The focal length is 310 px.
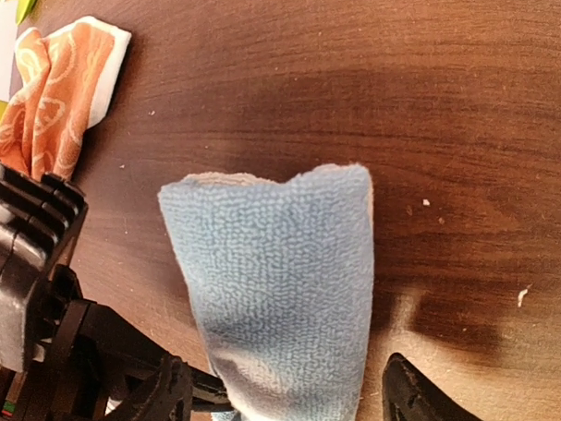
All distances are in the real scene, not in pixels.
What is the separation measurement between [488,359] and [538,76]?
0.101 m

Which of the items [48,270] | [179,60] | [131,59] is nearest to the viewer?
[48,270]

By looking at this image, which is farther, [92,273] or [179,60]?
[92,273]

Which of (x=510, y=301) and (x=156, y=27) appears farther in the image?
(x=156, y=27)

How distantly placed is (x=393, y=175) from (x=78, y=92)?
245 millimetres

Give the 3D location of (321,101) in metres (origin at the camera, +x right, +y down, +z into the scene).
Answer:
(0.015, -0.041, 0.113)

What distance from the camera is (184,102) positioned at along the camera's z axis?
15.1cm

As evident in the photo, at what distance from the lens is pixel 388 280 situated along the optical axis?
0.109 meters

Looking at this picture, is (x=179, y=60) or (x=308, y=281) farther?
(x=179, y=60)

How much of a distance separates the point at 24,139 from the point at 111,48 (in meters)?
0.203

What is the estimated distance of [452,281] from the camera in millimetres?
96

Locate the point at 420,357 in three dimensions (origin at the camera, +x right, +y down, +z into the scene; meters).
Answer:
(0.055, 0.058, 0.105)

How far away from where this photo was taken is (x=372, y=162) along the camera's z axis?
10.6cm

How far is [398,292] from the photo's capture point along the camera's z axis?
4.23 inches

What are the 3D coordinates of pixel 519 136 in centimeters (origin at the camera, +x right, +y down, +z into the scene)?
(7.6, -2.3, 7.8)

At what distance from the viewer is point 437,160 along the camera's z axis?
3.71 inches

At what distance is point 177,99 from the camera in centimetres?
15.3

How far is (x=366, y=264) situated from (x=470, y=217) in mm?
41

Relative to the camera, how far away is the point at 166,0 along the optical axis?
151 millimetres

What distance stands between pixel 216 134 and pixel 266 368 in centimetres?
10.3

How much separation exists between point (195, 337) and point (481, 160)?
6.80 inches

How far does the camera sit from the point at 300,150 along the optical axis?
0.121m

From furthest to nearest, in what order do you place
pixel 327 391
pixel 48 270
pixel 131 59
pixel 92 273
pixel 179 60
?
pixel 92 273
pixel 131 59
pixel 179 60
pixel 327 391
pixel 48 270
